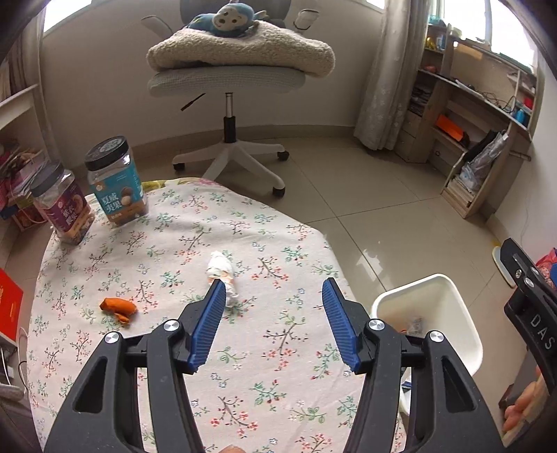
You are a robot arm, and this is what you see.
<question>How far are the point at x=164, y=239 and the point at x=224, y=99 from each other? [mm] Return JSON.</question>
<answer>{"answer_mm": 1023}</answer>
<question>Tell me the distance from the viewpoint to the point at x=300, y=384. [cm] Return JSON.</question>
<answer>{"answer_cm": 21.2}</answer>
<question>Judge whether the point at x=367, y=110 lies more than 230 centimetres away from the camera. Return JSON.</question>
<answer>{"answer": false}</answer>
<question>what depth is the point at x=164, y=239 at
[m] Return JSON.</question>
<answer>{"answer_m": 0.346}</answer>
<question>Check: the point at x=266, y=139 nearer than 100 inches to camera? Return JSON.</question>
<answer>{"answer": true}</answer>
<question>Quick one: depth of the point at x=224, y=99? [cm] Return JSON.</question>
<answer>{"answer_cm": 103.0}</answer>
